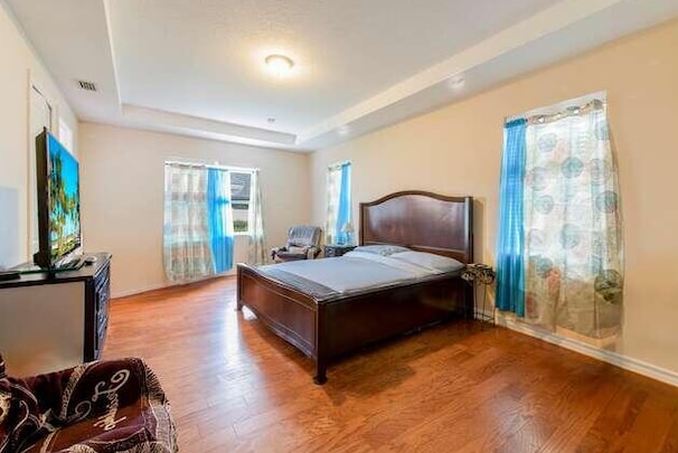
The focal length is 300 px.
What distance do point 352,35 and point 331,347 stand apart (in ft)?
8.06

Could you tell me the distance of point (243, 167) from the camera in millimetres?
5418

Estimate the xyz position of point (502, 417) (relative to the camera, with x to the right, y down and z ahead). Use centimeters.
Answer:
(96, 112, 176)

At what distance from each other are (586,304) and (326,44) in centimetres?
304

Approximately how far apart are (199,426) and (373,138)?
4067 millimetres

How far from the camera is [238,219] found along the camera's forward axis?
5.57 meters

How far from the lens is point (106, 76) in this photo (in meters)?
2.78

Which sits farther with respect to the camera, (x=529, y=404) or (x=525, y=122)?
(x=525, y=122)

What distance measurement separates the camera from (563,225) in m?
2.53

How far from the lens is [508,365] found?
7.73ft

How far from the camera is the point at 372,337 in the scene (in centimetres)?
248

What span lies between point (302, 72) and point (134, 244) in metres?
3.46

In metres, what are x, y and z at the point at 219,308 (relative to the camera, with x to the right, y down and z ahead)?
(-1.47, 1.00, 3.72)

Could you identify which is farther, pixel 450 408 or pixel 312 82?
pixel 312 82

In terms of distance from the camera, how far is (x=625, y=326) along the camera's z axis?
2.30 meters

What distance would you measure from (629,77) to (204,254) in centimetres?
539

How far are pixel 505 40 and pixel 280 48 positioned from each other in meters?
1.86

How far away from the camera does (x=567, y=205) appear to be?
8.22ft

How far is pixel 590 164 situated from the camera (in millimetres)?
2382

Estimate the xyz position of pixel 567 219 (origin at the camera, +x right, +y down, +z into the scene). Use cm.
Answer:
(192, -6, 251)

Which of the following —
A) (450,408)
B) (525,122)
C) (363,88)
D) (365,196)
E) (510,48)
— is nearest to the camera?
(450,408)

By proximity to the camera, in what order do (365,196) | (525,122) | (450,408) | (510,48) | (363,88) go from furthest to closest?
(365,196)
(363,88)
(525,122)
(510,48)
(450,408)

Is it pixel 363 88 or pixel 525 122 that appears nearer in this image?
pixel 525 122
